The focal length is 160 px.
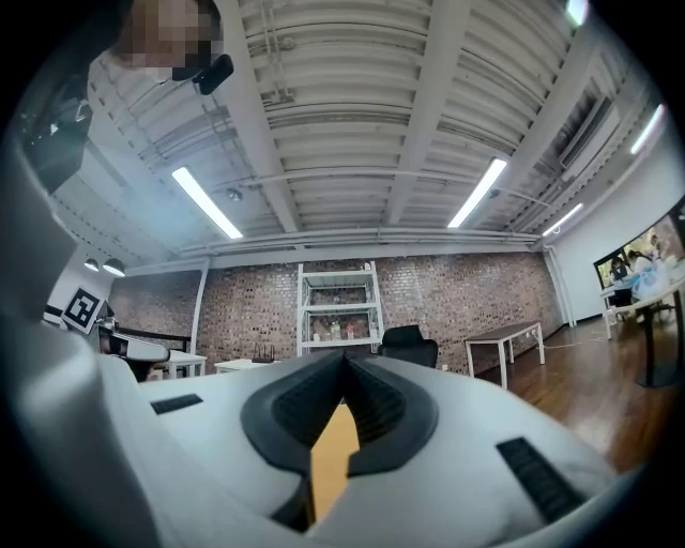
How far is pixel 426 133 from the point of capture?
1.075 meters

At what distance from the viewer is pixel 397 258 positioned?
2.687 metres

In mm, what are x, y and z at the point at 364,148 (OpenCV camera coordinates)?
(232, -1338, 1487)

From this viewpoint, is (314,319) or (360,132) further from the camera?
(314,319)

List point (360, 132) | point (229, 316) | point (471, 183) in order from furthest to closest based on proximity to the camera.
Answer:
1. point (229, 316)
2. point (471, 183)
3. point (360, 132)

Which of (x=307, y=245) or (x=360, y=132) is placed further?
(x=307, y=245)

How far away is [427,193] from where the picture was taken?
2.099 metres

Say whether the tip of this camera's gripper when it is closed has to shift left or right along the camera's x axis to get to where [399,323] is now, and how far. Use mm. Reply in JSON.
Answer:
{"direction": "right", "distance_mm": 850}

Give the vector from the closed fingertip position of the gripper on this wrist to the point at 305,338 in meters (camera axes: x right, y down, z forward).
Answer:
(-0.509, 0.867, 2.011)

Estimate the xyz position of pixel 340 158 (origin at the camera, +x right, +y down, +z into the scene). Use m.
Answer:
(-0.022, -1.273, 1.600)

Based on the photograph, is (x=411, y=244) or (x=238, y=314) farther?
(x=411, y=244)

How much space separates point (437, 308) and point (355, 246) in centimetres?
169.5

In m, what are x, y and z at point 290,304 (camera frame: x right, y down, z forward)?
(-0.808, 0.498, 2.410)

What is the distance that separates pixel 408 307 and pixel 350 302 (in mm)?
896

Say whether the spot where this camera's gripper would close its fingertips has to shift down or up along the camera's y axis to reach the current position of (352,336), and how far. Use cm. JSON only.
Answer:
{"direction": "down", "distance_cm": 66.1}

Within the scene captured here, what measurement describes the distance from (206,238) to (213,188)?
1.426 metres

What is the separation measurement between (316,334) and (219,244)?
2.240 metres

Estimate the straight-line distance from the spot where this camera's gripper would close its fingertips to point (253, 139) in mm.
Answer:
1686

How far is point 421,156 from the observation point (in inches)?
51.48

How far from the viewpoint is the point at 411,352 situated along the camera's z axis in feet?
3.472

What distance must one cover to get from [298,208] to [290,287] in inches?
48.74

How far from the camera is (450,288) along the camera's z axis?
246.3 cm

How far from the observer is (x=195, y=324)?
87.59 inches

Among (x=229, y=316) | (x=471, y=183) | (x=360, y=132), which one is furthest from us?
(x=229, y=316)

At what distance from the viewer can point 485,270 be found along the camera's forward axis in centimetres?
259.0

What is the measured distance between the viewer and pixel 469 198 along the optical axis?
4.686 ft

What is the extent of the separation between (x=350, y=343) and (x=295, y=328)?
0.998 m
